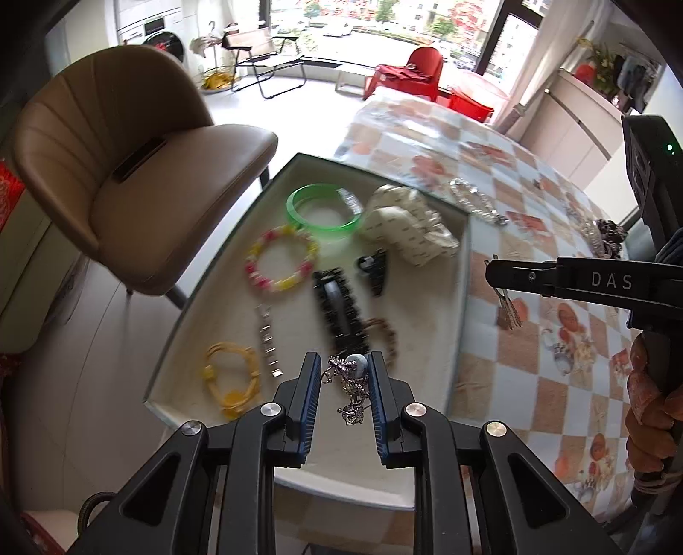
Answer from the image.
1. From this vantage point, how far off is the surface at [403, 441]? (Unit: millimeters)
From the viewpoint of this photo, the surface at [403, 441] is 67 mm away.
2. The grey-blue bead is how far from the camera? (Unit: millimeters)
The camera sees the grey-blue bead at a depth of 125 mm.
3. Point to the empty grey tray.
I can't tell, because I don't see any empty grey tray.
4. Find a white scrunchie. Give the pixel, then the depth in millimeters.
[406, 226], 220 mm
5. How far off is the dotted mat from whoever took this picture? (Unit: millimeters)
I can't see the dotted mat here.
6. Is a brown chair visible? Reply YES or NO.
YES
7. Does the camera see the shallow tray at [427, 316] at a greater distance than the surface at [248, 153]? Reply YES or NO.
NO
